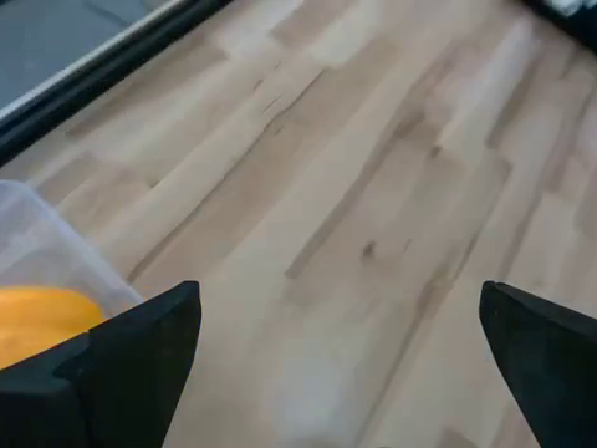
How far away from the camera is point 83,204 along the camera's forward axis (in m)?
0.325

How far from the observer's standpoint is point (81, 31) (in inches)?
54.29

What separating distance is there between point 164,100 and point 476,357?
1.206ft

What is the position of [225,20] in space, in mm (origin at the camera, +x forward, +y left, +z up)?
(434, 78, 218)

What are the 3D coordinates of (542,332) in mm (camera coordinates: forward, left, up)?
(81, -50, -22)

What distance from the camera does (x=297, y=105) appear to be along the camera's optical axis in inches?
16.24

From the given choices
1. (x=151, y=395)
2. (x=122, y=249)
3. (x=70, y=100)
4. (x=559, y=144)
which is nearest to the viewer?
(x=151, y=395)

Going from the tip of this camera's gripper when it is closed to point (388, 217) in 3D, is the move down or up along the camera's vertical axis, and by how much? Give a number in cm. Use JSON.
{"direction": "up", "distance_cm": 2.7}

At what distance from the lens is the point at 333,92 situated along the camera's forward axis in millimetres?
429

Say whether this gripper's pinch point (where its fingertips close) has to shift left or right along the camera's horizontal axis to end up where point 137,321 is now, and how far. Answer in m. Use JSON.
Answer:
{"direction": "left", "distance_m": 0.044}

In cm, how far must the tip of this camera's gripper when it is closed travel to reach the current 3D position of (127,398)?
5.8

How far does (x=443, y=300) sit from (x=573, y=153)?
0.280 metres

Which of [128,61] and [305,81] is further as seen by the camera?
[305,81]

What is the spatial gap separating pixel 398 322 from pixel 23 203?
31.9cm

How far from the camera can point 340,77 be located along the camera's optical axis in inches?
17.33

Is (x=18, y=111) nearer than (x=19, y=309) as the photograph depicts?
No

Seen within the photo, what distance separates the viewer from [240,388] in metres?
0.298

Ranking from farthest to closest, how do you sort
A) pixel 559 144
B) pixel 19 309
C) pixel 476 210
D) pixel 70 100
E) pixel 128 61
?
pixel 559 144, pixel 476 210, pixel 128 61, pixel 70 100, pixel 19 309

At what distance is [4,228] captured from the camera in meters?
0.305

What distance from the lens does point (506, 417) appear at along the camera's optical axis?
33.3 centimetres

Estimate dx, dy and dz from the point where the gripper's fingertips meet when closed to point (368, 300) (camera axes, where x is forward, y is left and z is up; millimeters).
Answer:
(238, -48, -46)

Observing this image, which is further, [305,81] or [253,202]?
[305,81]

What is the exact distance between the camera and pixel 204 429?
0.928ft

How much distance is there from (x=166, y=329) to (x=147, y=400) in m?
0.014

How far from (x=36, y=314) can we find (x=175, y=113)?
217mm

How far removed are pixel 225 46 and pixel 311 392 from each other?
0.344 meters

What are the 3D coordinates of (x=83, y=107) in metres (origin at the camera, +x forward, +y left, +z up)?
(0.358, 0.189, 0.102)
